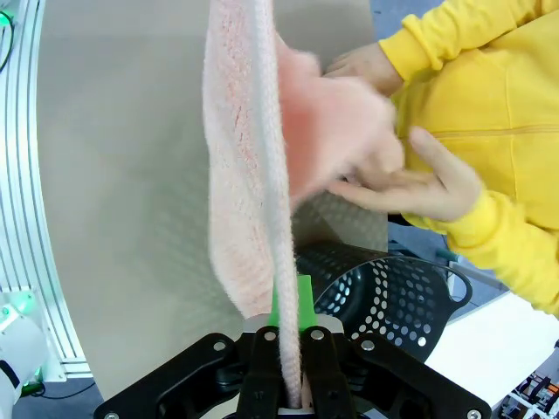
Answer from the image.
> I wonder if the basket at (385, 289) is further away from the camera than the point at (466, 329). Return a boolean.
false
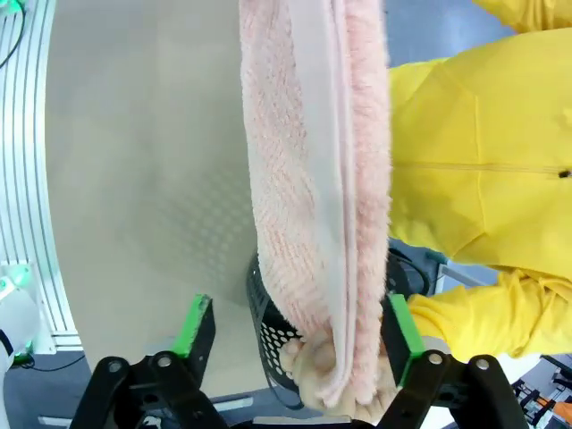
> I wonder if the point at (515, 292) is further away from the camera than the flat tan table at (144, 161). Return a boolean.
false
